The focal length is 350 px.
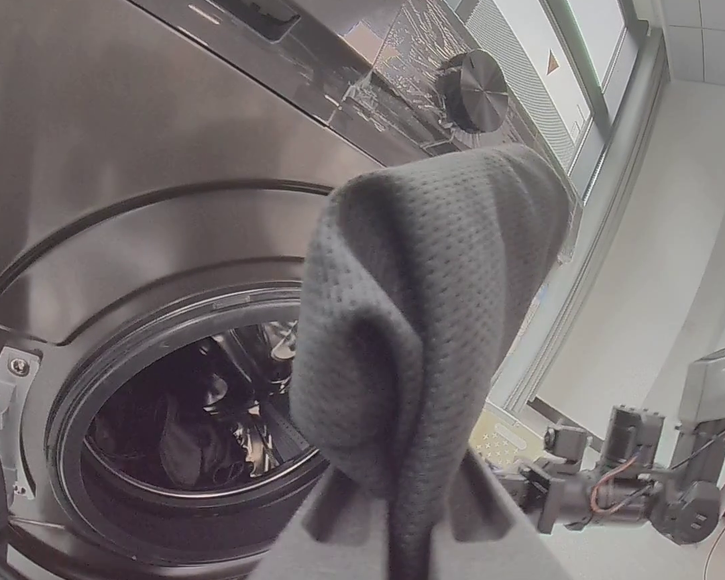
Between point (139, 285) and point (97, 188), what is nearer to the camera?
point (97, 188)

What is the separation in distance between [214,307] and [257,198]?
0.220 ft

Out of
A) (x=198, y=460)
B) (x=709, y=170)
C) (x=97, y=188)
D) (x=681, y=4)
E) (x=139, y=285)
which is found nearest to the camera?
(x=97, y=188)

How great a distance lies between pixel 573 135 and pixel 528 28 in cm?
85.8

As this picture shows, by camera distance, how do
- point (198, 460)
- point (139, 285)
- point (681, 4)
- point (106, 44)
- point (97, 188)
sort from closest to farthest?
1. point (106, 44)
2. point (97, 188)
3. point (139, 285)
4. point (198, 460)
5. point (681, 4)

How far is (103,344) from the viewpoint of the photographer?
0.17m

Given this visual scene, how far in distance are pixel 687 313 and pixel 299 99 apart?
264.5 cm

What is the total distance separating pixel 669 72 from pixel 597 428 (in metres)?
2.81

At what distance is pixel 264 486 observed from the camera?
406mm

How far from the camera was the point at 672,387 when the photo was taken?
1.75 meters

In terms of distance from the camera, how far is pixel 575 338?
217.8 centimetres

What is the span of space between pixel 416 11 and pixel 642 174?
275.0 cm

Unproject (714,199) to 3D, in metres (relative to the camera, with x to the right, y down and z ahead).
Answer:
(2.404, -0.512, 1.611)

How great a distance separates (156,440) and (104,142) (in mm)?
393

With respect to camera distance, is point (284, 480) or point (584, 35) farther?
point (584, 35)

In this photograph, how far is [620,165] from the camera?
1.77 metres

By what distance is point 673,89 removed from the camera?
1786mm

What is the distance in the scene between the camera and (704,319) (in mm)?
1649

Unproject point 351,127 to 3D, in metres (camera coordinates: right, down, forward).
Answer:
(-0.008, -0.090, 0.179)

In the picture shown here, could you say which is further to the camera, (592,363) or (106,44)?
(592,363)

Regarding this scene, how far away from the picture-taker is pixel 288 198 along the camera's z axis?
19.5cm

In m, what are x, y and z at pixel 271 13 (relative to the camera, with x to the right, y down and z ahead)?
(-0.046, -0.126, 0.129)

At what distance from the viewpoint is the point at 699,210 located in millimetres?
1682
